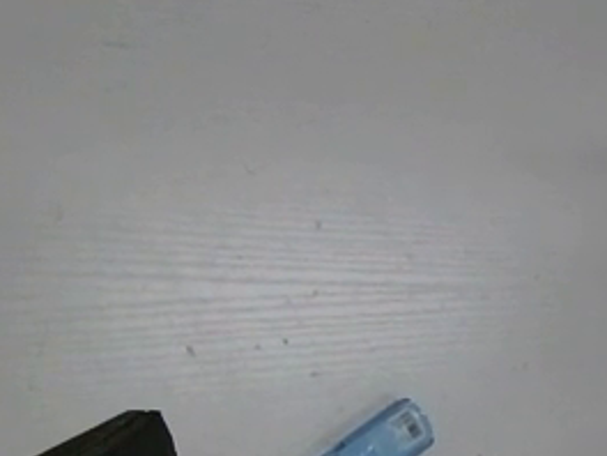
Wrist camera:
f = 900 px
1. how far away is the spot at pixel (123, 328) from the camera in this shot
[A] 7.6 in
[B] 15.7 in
[B] 15.7 in
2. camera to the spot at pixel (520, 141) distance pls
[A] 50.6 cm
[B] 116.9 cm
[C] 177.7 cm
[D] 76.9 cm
[A] 50.6 cm
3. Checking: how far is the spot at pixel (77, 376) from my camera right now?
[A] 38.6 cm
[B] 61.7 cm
[A] 38.6 cm
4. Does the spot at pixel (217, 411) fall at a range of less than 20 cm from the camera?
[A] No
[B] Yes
[A] No
